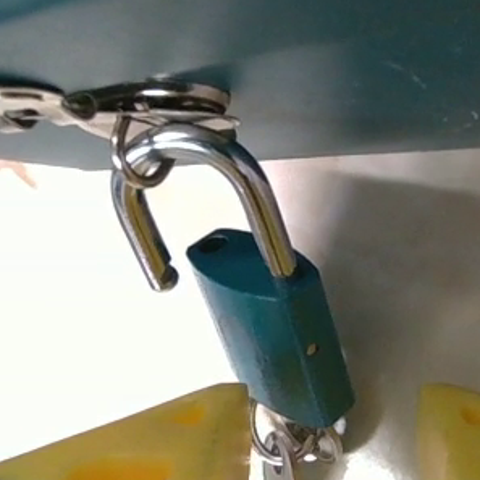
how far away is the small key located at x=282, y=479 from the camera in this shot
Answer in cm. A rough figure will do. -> 11 cm
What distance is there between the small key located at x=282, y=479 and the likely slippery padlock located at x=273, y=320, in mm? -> 40 mm
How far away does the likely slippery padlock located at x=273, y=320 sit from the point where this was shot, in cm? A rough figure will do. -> 8 cm
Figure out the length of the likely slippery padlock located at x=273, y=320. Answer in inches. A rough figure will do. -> 1 in
